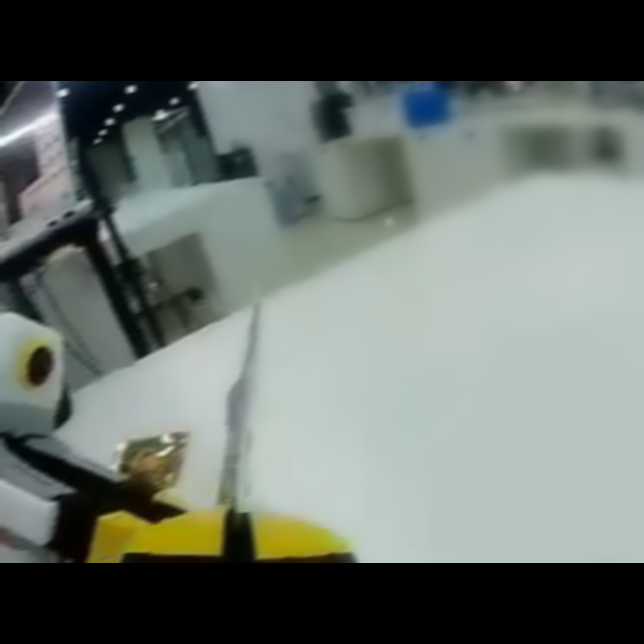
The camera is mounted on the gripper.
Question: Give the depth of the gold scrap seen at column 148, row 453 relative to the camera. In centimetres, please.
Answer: 30.8 centimetres

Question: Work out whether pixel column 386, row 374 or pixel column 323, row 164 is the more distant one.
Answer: pixel column 323, row 164

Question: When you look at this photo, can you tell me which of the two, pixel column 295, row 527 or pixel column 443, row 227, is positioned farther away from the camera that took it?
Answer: pixel column 443, row 227

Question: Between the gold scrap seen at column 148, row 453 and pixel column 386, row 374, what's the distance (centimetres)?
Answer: 20.0 centimetres

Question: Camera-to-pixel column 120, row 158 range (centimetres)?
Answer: 449.8 centimetres

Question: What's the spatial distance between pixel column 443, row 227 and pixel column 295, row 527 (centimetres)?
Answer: 61.9 centimetres

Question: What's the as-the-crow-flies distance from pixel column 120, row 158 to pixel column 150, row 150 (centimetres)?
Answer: 39.0 centimetres

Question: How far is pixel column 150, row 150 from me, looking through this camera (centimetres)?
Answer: 463.7 centimetres

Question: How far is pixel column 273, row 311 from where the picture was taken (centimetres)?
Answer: 50.4 centimetres

